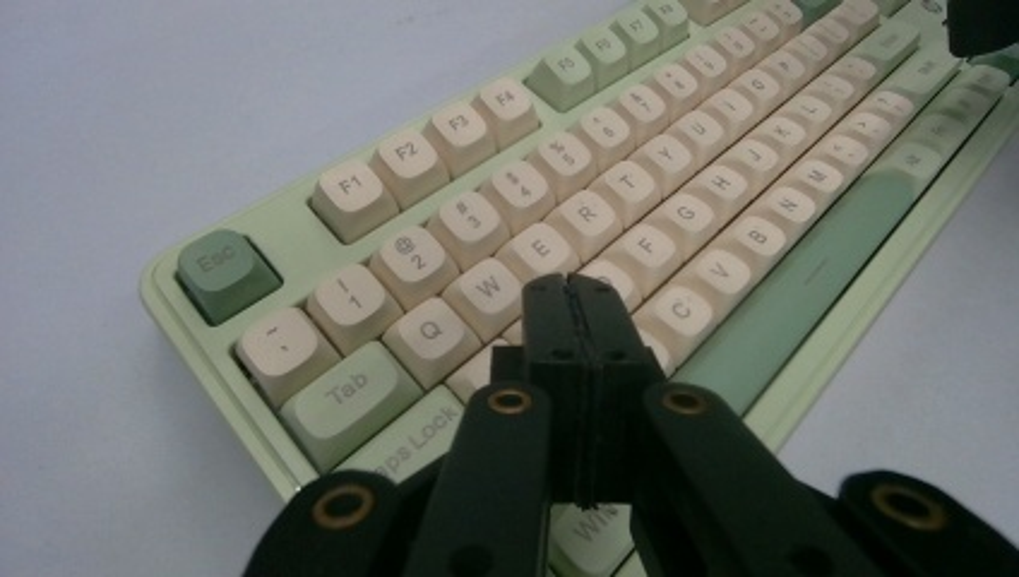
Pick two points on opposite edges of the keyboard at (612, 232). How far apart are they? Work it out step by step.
Physical size: about 25.5 cm
Edges: (143, 281), (961, 197)
Apparent size = sqrt((961 - 143)^2 + (281 - 197)^2) = 822 px
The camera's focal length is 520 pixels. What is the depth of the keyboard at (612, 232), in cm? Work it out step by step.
Depth = focal length * physical size / apparent size = 520 * 25.5 / 822 = 16.1 cm
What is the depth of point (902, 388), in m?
0.161
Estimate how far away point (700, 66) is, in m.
0.187
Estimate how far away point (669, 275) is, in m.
0.148
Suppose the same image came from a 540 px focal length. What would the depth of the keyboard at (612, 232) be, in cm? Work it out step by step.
Depth = focal length * physical size / apparent size = 540 * 25.5 / 822 = 16.8 cm
